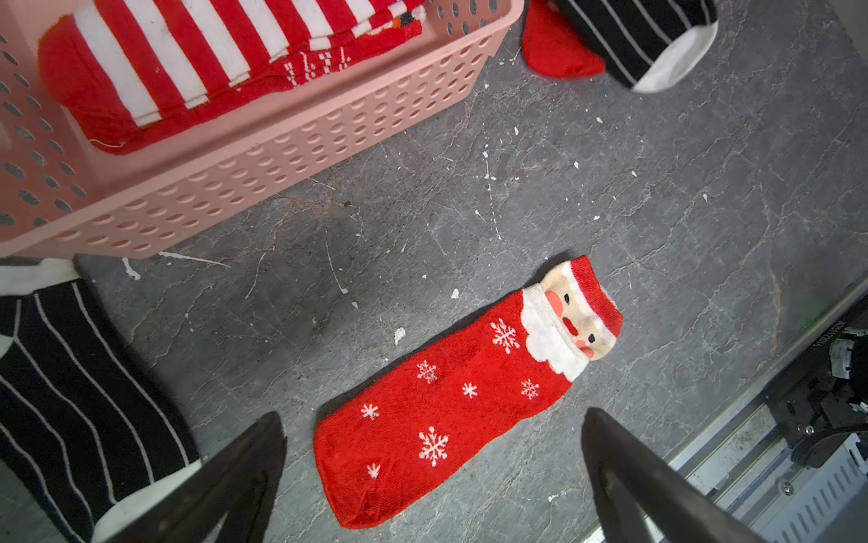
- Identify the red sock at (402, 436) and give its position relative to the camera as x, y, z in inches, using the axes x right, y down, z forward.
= (-0.8, 4.5, 8.3)
